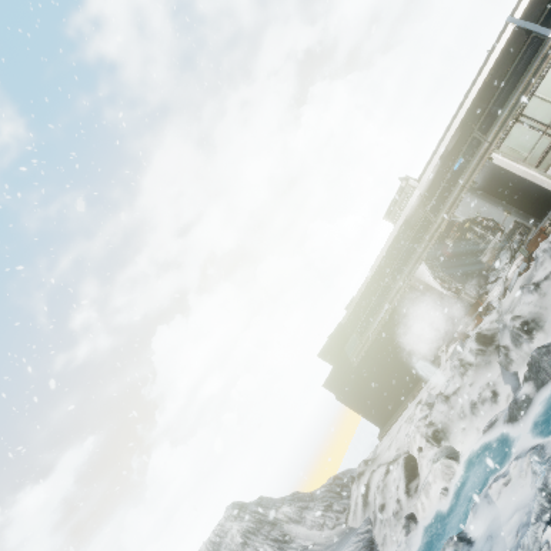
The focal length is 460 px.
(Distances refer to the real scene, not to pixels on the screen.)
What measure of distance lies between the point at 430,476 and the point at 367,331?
839 cm

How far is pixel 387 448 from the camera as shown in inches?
797

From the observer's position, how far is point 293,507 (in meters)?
22.3

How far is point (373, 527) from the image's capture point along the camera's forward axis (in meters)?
17.7

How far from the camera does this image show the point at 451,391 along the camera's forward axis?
51.4 ft

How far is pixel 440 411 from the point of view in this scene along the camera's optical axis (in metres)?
16.0

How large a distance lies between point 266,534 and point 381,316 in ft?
37.7

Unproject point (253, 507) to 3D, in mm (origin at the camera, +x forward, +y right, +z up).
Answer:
(23257, -1041, -11579)

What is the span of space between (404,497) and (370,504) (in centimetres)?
343

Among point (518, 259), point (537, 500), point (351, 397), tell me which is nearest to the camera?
point (537, 500)

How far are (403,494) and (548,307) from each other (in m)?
8.07

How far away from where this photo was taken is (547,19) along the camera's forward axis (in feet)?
62.0

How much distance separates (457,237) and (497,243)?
2110 millimetres

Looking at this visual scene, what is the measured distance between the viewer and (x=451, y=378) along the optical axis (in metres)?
16.0

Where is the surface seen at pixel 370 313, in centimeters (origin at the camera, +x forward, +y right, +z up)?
(2893, 609, -234)

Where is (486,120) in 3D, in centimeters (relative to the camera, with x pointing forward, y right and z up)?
(2217, 1043, 766)

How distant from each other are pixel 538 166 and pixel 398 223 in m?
7.15

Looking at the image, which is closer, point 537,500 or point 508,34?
point 537,500

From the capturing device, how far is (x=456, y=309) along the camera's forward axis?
1875cm

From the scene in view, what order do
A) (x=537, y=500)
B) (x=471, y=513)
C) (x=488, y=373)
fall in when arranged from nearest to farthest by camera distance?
1. (x=537, y=500)
2. (x=471, y=513)
3. (x=488, y=373)

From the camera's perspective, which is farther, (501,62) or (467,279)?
(467,279)

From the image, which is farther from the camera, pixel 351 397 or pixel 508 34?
pixel 351 397

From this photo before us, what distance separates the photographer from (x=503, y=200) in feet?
54.2
